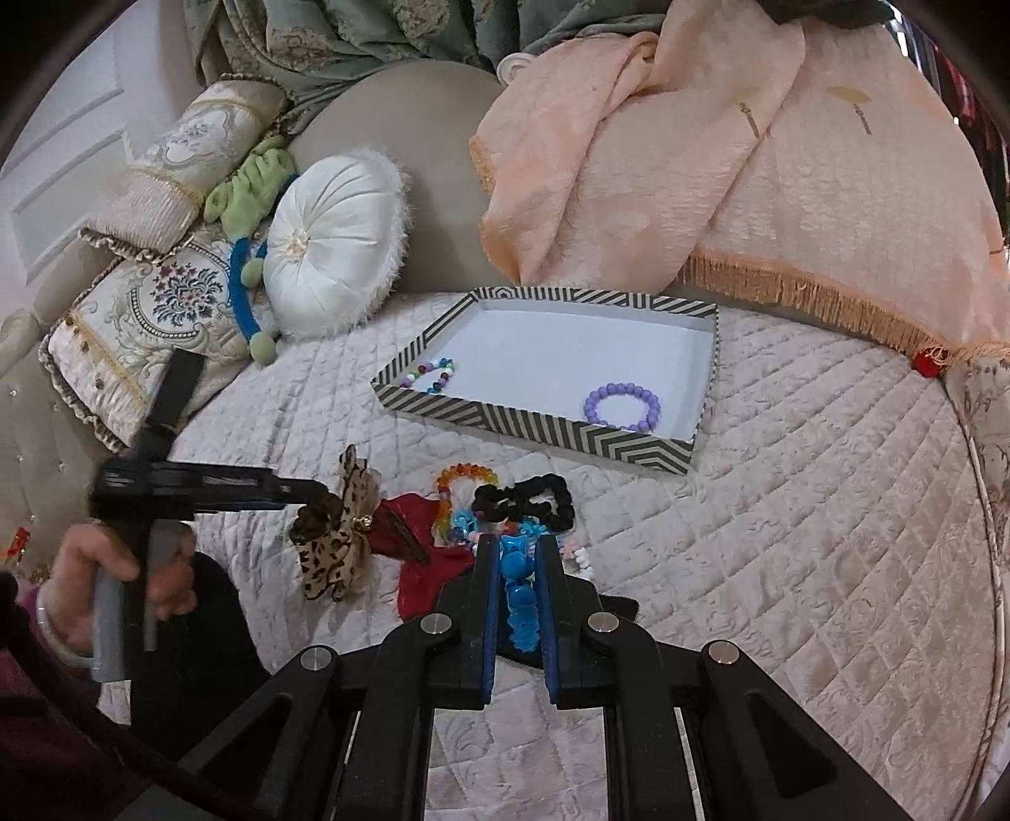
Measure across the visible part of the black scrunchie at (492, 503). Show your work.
Real span ~ 6.9 cm
Edges: (476, 490), (572, 506)
Apparent span = sqrt((572 - 476)**2 + (506 - 490)**2) = 97 px
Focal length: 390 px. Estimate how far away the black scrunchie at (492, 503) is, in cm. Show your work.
Distance = focal length * real span / apparent span = 390 * 6.9 / 97 = 27.7 cm
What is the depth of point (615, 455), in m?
0.30
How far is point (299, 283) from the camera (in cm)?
59.4
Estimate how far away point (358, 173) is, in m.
0.52
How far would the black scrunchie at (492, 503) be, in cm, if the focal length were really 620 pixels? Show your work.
Distance = focal length * real span / apparent span = 620 * 6.9 / 97 = 44.1 cm
